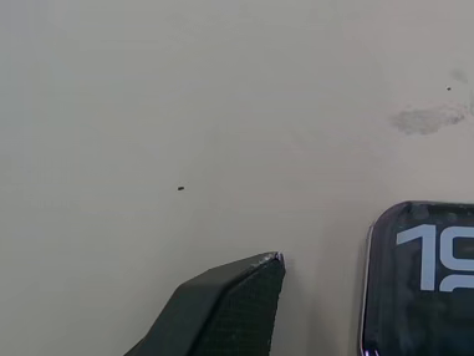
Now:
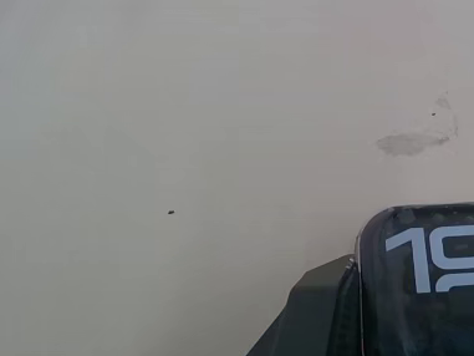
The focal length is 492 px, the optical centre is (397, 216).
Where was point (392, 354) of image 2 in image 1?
moved
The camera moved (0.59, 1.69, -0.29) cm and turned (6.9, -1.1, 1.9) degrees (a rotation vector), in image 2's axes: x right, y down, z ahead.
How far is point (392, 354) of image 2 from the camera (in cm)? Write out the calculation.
In image 1: it moved, so can't triangulate
Depth by eye ≈ 8.6 cm
